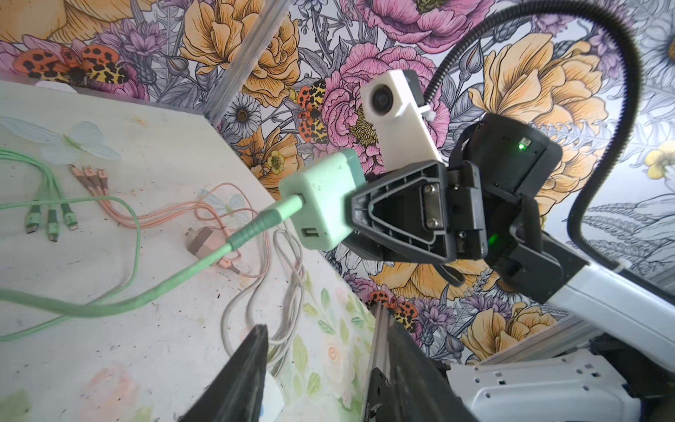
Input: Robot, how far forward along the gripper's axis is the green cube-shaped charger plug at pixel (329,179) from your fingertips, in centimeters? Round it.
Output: About 5 cm, forward only.
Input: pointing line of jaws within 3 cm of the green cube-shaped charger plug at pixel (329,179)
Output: No.
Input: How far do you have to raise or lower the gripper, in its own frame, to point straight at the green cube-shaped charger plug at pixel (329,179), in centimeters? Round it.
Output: It's 4 cm up.
